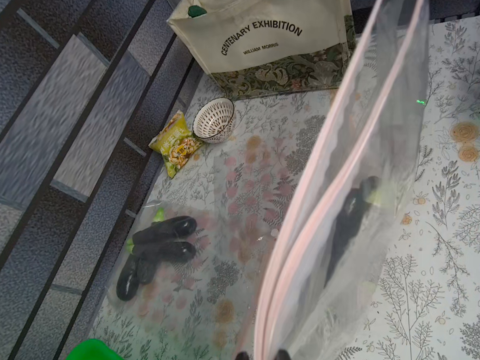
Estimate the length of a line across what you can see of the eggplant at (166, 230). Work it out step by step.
Physical size ≈ 14.3 cm
Edge pixels: (132, 239), (196, 223)
Apparent size = √((196 − 132)² + (239 − 223)²) = 66 px
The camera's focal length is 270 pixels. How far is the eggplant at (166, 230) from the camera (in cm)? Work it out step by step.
Depth = focal length × physical size / apparent size = 270 × 14.3 / 66 = 58.5 cm
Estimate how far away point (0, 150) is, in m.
0.477
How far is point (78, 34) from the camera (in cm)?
57.1
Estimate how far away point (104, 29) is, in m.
0.613
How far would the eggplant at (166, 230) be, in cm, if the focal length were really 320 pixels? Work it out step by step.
Depth = focal length × physical size / apparent size = 320 × 14.3 / 66 = 69.3 cm
